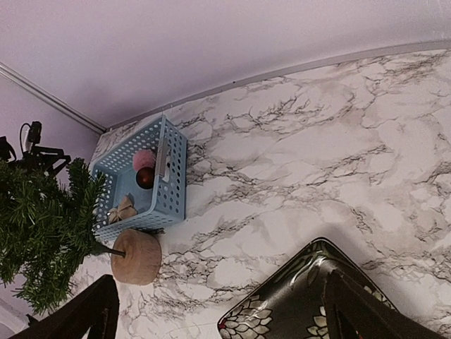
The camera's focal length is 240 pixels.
Query: Which of these two is closer to the gripper's fingertips: the stump or the tree?
[A] the stump [B] the tree
Result: B
Query: Which way, up or down in the image, would the stump have to slide to end up at the blue basket near (158, 205)?
[A] down [B] up
Result: B
Query: Would a person carrying the tree over to the blue basket near (158, 205) have to move it toward the right or the left side of the photo?
[A] left [B] right
Result: B
Query: If we drive the gripper forward 0.1 m, do the fingertips go past the point where they'd be even with the blue basket near (158, 205)?
[A] Yes [B] No
Result: B
